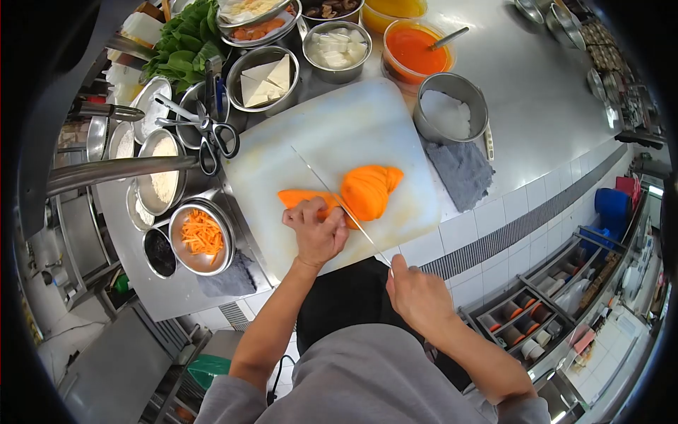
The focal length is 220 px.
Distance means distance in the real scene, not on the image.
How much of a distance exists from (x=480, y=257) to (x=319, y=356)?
1529mm

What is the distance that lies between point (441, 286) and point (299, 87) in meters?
0.454

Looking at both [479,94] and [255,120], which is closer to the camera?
[479,94]

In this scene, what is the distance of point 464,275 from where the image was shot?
4.718 ft

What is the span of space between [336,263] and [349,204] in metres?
0.134

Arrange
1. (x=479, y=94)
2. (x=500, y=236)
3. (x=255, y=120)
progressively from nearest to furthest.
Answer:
(x=479, y=94), (x=255, y=120), (x=500, y=236)

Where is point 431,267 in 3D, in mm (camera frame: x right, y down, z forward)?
(608, 292, 1451)

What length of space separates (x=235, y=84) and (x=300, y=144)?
0.600 feet

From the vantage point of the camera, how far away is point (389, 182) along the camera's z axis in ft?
1.309

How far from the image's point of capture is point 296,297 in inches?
14.63

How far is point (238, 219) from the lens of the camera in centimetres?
45.9

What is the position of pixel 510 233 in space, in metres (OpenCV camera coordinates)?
(1.405, 0.057, 1.463)

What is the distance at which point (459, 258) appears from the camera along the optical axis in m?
1.424

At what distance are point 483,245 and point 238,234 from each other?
1615 mm

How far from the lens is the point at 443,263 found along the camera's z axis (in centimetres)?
143.3

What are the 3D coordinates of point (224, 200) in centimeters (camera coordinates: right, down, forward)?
(-28.2, -6.0, 44.6)

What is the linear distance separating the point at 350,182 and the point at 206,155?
10.75 inches

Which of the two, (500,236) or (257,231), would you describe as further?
(500,236)

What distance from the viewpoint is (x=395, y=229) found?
444 mm

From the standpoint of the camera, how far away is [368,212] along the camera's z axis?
395mm

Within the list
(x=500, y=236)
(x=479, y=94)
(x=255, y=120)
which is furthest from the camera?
(x=500, y=236)

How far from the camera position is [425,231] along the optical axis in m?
0.447

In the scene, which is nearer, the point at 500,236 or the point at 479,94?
the point at 479,94
